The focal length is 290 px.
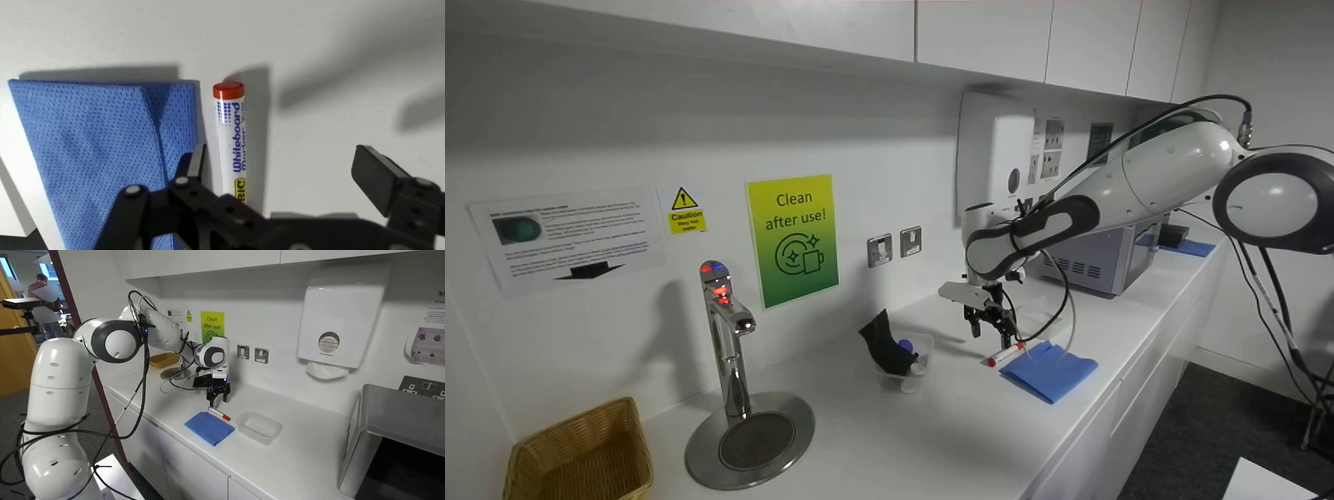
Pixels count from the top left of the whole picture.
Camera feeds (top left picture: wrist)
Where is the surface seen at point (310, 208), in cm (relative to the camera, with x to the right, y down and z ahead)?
(6.9, 6.5, 22.4)

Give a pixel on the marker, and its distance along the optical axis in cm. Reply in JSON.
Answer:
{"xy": [231, 137], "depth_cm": 18.4}

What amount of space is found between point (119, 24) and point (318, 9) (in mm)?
123

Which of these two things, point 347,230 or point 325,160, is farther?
point 325,160

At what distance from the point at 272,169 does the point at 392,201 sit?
0.305ft

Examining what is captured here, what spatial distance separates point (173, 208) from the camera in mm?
113

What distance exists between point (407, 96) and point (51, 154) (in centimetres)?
25.5

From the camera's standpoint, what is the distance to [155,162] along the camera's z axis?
216mm

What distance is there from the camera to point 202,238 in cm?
10.0

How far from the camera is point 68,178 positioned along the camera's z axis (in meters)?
0.237

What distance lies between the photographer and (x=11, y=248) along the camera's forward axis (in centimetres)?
152.4

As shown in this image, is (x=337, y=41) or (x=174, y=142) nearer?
(x=337, y=41)

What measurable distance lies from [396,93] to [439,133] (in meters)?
0.042

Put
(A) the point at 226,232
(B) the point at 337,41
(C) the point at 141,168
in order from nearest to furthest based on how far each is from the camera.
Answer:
(A) the point at 226,232 < (B) the point at 337,41 < (C) the point at 141,168

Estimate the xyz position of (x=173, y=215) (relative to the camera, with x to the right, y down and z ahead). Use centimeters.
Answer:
(-2.0, 3.6, 11.5)

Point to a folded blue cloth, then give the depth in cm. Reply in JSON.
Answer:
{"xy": [81, 145], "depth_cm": 21.8}

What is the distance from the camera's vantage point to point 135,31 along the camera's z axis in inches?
7.28

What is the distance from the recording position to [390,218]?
91mm

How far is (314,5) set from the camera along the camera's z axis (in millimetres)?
162
